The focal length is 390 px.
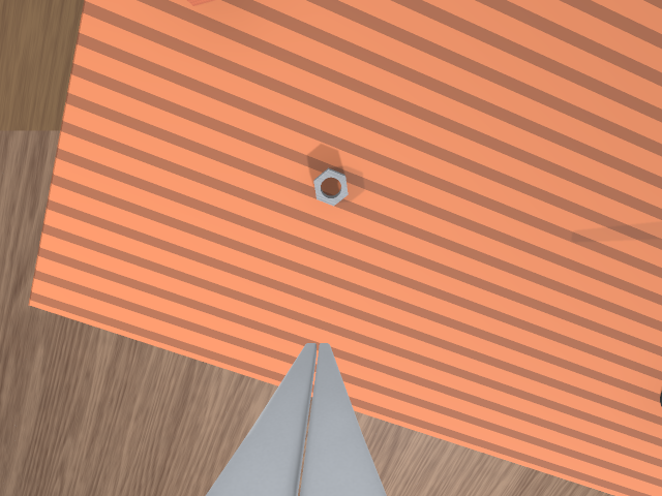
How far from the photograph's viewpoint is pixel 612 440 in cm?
30.2

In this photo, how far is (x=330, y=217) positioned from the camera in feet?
0.823

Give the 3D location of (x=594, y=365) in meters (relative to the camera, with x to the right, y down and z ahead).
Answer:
(0.190, 0.085, 0.283)

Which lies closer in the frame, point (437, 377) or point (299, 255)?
point (299, 255)

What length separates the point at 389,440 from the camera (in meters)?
1.058

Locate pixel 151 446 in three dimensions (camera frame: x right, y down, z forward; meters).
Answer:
(-0.486, 0.540, 1.062)

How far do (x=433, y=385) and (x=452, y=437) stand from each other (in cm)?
5.0

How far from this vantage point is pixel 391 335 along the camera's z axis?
27.5 centimetres

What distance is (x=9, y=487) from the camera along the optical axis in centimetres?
110.0

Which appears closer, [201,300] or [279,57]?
[279,57]

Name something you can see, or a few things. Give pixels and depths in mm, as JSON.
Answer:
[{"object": "nut", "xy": [327, 197], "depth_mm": 237}]

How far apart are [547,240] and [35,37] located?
0.802m

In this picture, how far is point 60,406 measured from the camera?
1.024 m

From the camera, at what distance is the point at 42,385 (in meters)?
1.005

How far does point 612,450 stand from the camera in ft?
1.000

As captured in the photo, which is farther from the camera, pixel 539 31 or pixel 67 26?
pixel 67 26

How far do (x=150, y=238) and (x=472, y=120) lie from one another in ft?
0.703

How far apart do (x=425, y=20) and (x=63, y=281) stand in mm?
280
